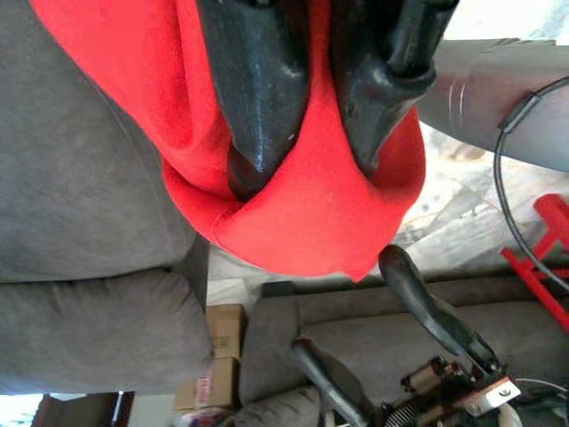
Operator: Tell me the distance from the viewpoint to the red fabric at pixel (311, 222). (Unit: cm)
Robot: approx. 7.1 cm
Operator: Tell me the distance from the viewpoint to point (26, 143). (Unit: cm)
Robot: approx. 44.6 cm
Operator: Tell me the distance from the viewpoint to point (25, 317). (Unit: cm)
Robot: approx. 65.1 cm
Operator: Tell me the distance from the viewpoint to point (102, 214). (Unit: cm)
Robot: approx. 55.4 cm
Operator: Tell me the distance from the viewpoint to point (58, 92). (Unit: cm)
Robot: approx. 42.7 cm
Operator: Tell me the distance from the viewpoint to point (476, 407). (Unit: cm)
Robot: approx. 19.4 cm
